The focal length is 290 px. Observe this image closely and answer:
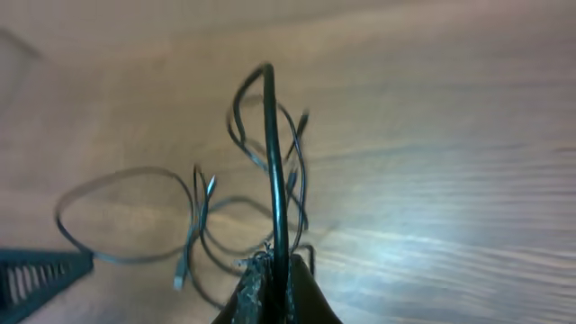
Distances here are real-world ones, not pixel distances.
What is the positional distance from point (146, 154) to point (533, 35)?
0.62 meters

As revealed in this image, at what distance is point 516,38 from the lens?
390mm

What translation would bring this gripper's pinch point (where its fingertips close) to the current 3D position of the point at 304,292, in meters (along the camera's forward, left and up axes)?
(-0.028, -0.005, 0.005)

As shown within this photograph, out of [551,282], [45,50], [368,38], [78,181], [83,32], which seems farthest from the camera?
[45,50]

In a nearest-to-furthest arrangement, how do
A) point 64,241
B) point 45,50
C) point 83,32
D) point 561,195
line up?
point 561,195, point 64,241, point 83,32, point 45,50

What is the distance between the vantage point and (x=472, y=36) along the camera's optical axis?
41.1 centimetres

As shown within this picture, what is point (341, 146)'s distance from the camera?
41.6 centimetres

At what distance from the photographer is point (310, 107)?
1.503 feet

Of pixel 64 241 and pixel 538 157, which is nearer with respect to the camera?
pixel 538 157

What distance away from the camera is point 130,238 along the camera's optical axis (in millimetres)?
479

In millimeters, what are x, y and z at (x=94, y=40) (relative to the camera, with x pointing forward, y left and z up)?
(708, 469, 295)

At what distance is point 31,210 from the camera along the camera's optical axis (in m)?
0.59

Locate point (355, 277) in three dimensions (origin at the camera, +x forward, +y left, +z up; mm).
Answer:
(349, -83, -141)

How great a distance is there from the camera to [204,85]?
21.86 inches

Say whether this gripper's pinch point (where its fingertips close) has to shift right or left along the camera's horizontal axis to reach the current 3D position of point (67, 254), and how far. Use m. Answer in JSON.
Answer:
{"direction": "left", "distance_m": 0.181}

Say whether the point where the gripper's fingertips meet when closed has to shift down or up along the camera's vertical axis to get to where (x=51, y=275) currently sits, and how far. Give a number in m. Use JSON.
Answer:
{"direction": "down", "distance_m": 0.059}

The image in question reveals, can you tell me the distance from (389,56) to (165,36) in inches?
19.34

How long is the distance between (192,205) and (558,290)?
1.496 feet

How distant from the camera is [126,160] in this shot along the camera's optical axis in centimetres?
55.0

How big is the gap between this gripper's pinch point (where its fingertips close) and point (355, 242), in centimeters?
29.0

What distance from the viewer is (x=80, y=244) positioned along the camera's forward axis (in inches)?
20.11

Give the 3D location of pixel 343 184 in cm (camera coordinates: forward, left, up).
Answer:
(39.5, -7.8, -3.2)

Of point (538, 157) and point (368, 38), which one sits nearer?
point (538, 157)

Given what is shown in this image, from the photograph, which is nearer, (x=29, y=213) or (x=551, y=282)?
(x=551, y=282)

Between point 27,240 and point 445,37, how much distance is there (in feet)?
2.68

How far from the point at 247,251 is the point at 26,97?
0.79 meters

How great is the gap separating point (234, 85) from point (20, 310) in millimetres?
414
